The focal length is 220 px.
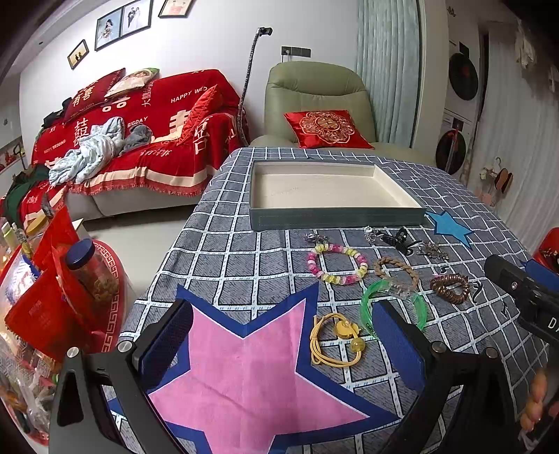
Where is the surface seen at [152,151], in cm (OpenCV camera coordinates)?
(-74.4, -50.2, 99.8)

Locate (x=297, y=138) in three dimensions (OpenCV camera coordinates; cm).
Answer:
(8.9, -60.0, 118.3)

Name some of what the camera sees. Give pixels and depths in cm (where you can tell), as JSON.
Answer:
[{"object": "coiled brown hair tie", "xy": [450, 288]}, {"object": "pink-and-yellow bead bracelet", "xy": [337, 264]}, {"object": "red-covered sofa", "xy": [160, 162], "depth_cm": 95.5}, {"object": "braided brown band", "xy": [397, 271]}, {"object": "green bangle", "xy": [365, 305]}, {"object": "jar", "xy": [87, 272]}]

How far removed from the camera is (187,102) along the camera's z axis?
1.26m

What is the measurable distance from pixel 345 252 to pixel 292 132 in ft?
3.76

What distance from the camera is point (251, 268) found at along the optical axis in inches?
9.74

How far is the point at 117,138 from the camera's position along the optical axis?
1036 millimetres

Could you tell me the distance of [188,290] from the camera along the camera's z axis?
8.54 inches

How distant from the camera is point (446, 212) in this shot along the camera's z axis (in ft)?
1.21

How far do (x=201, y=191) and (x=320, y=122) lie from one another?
0.74m

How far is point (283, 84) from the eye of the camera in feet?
3.84

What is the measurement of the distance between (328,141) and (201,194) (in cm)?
70.1

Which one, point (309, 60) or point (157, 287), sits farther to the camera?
point (309, 60)

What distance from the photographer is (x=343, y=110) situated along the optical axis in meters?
1.20

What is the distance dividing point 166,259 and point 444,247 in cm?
40.9

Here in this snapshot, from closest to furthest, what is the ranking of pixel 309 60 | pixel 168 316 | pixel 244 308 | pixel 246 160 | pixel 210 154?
pixel 168 316 < pixel 244 308 < pixel 246 160 < pixel 210 154 < pixel 309 60

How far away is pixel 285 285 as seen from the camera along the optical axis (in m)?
0.23
